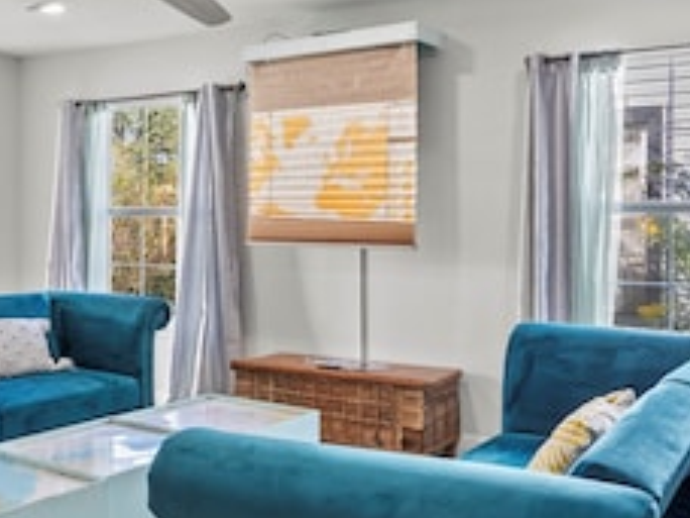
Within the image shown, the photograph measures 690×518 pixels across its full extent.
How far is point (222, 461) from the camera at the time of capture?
1.79 meters

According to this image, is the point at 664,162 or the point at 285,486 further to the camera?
the point at 664,162

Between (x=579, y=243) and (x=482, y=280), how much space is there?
57cm

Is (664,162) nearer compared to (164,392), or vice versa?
(664,162)

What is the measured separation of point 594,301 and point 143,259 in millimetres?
3098

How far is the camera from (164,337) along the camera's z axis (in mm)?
6152

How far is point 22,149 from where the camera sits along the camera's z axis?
6.68 metres

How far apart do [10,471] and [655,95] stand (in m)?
3.43

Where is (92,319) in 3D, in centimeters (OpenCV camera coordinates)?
(-140, 33, 492)

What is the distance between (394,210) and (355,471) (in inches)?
131

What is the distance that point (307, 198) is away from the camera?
5189 millimetres

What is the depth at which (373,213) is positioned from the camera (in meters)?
4.99

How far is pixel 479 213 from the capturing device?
16.3 feet

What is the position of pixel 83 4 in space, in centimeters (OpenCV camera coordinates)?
(-148, -143, 491)

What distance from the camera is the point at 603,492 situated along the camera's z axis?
4.98 ft

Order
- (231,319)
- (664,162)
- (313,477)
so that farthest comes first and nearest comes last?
(231,319) → (664,162) → (313,477)

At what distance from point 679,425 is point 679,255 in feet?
9.13

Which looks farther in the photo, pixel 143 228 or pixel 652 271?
pixel 143 228

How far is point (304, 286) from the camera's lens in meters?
5.53

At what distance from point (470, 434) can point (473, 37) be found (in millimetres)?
2115

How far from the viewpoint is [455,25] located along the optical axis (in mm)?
4974

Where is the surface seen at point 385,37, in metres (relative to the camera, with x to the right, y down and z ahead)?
(0.20, -1.18, 4.84)

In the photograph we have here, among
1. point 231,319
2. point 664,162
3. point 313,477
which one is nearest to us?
point 313,477
